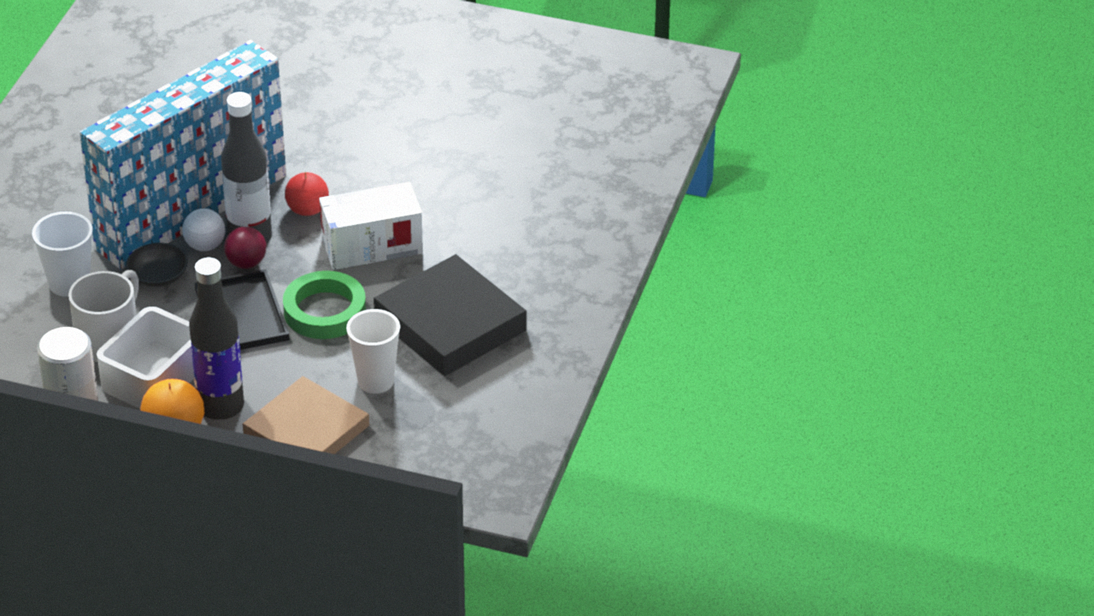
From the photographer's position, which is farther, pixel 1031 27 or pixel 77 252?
pixel 1031 27

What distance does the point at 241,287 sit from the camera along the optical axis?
397.7cm

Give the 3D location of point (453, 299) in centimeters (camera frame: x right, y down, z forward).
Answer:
(-12.2, -1.1, 391.0)

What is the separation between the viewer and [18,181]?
4.14 meters

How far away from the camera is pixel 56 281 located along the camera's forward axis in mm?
3945

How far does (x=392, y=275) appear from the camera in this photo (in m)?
4.00

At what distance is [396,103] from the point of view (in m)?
4.28

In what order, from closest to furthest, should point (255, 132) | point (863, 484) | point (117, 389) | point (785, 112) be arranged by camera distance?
point (117, 389), point (255, 132), point (863, 484), point (785, 112)

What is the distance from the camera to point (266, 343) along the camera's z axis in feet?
12.78

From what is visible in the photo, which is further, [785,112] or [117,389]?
[785,112]

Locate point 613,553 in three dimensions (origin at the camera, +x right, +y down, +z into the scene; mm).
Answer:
(108, 400, 4888)

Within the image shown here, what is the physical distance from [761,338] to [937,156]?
62.2cm

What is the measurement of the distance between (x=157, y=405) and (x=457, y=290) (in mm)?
443

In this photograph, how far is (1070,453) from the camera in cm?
506.7

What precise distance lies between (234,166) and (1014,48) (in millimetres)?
2397

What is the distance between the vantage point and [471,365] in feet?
12.70

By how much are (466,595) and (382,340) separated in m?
1.07

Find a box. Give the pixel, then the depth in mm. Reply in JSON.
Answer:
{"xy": [308, 418], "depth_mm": 3764}
